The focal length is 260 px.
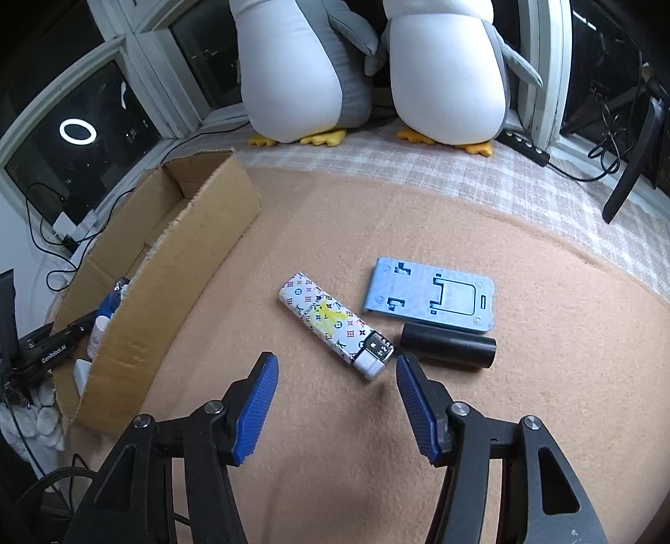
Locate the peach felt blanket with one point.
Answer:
(419, 460)

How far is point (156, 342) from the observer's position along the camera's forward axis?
6.24 inches

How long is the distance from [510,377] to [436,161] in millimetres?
200

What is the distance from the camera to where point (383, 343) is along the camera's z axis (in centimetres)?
13.3

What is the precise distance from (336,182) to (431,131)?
0.367ft

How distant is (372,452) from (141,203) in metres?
0.341

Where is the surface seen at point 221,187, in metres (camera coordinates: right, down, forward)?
(-0.086, -0.077, 0.169)

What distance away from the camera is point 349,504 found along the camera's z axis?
10.2 centimetres

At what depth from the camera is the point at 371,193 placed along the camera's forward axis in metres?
0.205

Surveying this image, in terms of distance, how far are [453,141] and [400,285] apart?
175 mm

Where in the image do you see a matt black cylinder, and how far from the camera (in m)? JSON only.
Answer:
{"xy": [448, 345], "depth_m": 0.121}

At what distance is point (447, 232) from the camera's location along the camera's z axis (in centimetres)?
17.0

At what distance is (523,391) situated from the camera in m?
0.108

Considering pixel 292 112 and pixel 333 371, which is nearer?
pixel 333 371

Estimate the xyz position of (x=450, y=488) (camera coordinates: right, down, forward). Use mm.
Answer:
(28, 48, 44)

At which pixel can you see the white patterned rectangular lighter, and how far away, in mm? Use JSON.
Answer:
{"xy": [335, 324], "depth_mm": 144}

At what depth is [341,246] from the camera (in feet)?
0.604

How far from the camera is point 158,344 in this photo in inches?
6.30

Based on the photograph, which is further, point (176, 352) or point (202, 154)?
point (202, 154)

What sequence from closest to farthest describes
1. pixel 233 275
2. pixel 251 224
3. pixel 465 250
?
pixel 465 250
pixel 233 275
pixel 251 224
